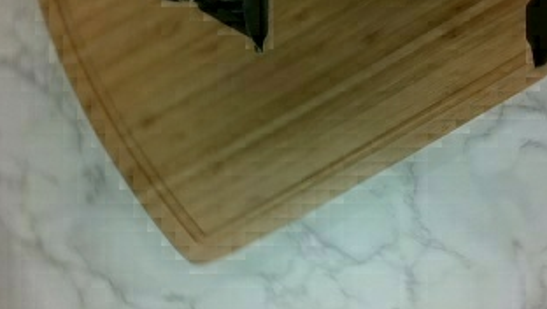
**I want to know how far the spot at pixel (6, 107) is from the spot at pixel (442, 81).
A: 18.2 cm B: 36.1 cm**
B: 36.1 cm

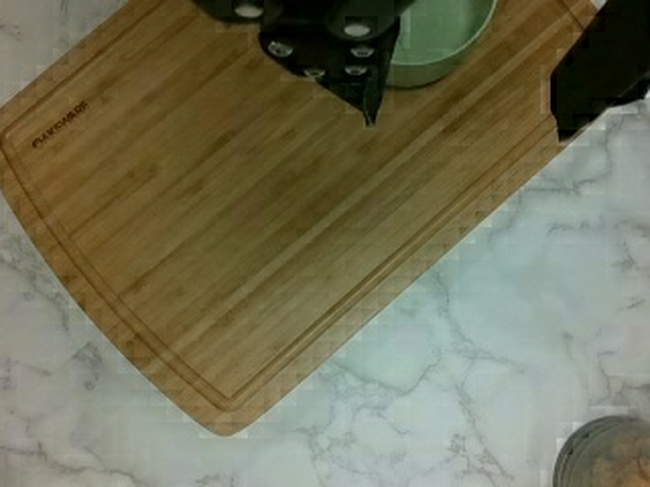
**I want to know how far the spot at pixel (78, 274) is from the spot at pixel (415, 339).
A: 16.2 cm B: 24.4 cm**
B: 24.4 cm

